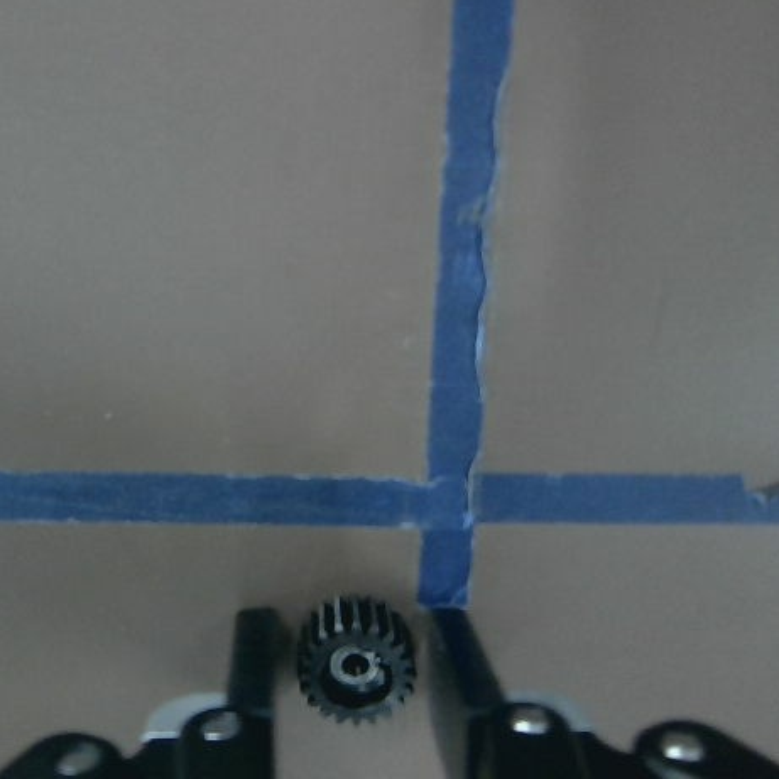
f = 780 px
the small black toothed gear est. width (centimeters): 2.2
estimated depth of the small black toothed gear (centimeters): 14.5
